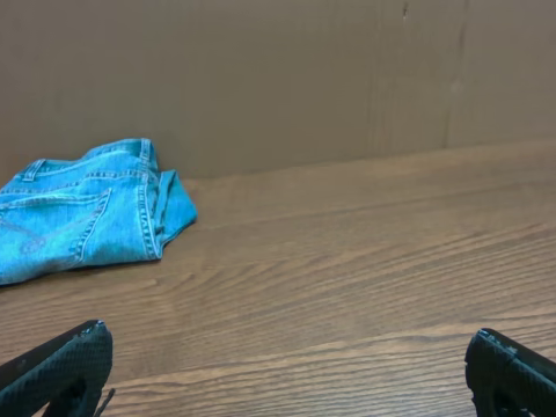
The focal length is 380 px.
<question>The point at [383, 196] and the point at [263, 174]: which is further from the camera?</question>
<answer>The point at [263, 174] is further.</answer>
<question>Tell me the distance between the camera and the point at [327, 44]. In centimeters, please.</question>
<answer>Somewhere near 53.9 cm.</answer>
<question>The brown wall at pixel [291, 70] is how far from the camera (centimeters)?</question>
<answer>That's 55.0 cm.</answer>
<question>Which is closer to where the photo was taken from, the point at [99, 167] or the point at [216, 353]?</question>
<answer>That would be the point at [216, 353].</answer>
